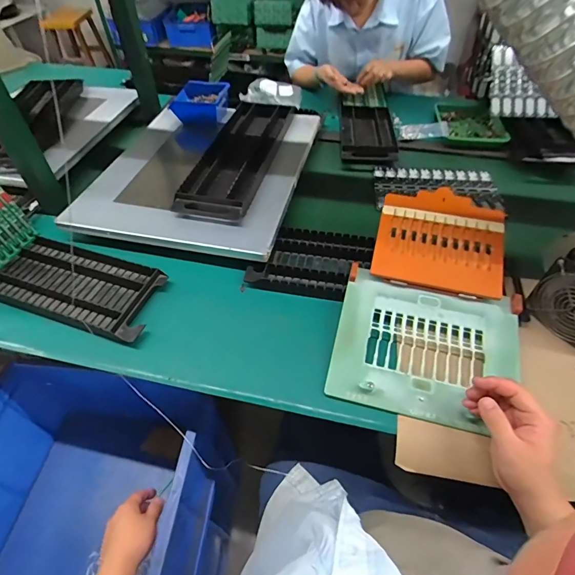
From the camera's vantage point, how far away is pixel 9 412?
733 millimetres

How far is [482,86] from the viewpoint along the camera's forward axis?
994 millimetres

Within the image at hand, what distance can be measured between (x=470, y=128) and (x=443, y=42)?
33.7cm

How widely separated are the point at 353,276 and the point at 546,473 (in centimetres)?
34.7

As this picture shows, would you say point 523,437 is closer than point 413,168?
Yes

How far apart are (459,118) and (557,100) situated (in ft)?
2.50

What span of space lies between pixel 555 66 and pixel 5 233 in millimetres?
830

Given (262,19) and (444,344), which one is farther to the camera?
(262,19)

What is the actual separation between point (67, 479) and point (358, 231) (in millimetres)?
824

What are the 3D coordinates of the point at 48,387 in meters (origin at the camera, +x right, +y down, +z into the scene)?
(-0.510, 0.214, 0.794)

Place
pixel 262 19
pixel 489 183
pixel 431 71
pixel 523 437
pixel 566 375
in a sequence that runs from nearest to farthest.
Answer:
pixel 523 437 < pixel 566 375 < pixel 489 183 < pixel 431 71 < pixel 262 19

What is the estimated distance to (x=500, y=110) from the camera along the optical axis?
3.024 ft

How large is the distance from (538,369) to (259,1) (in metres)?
2.56

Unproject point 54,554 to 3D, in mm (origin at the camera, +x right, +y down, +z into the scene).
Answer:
(-448, 515, 716)

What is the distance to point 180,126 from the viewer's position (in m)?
0.95

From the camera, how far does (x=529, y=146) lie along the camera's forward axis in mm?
852

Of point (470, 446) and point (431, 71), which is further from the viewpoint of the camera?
point (431, 71)

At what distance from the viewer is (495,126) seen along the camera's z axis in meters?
0.96

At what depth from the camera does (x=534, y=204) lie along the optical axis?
78.4cm

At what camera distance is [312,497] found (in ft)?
1.66

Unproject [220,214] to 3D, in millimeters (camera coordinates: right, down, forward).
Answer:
(-125, -135, 690)

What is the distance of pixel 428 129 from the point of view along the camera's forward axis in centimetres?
98.3

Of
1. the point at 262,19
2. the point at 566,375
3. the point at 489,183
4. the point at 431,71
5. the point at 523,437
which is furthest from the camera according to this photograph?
the point at 262,19
